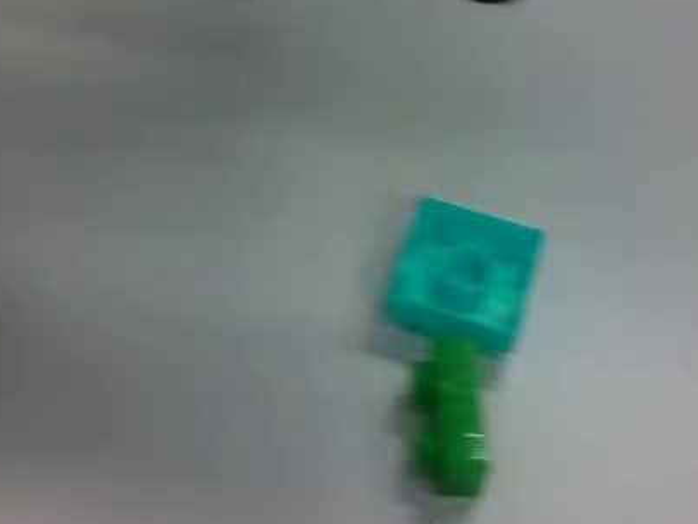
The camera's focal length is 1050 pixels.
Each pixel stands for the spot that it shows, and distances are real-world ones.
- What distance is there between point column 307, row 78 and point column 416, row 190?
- Just about 4.9 cm.
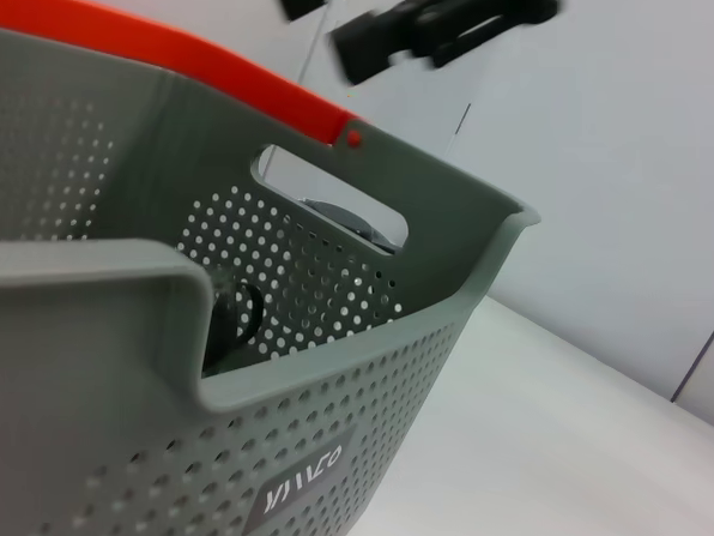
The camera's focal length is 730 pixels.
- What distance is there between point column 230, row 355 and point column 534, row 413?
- Just about 30.5 cm.
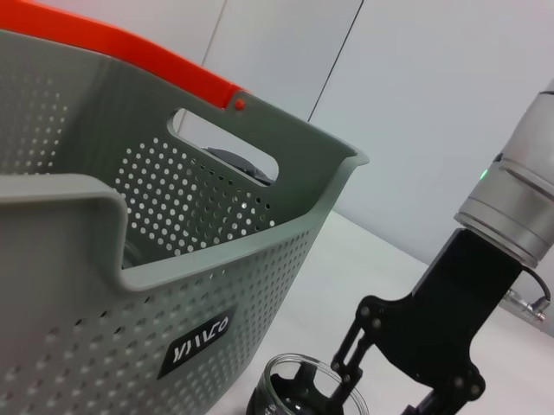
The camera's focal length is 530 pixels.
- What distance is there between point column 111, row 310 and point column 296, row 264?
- Just about 20.6 cm.
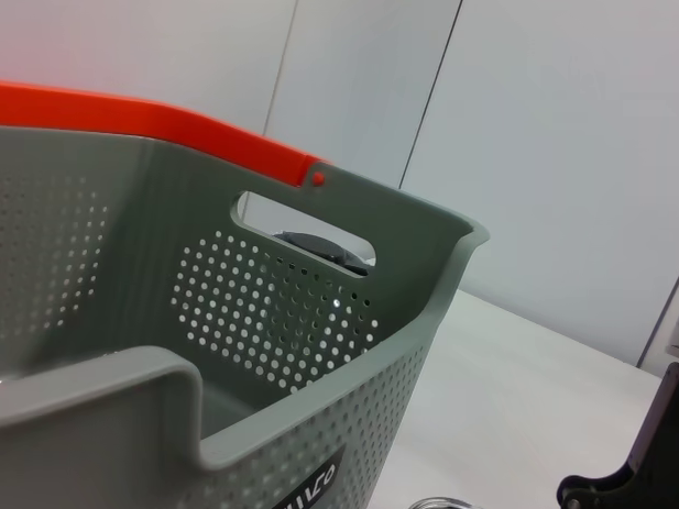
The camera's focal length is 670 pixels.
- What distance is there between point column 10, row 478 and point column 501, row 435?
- Just about 50.5 cm.
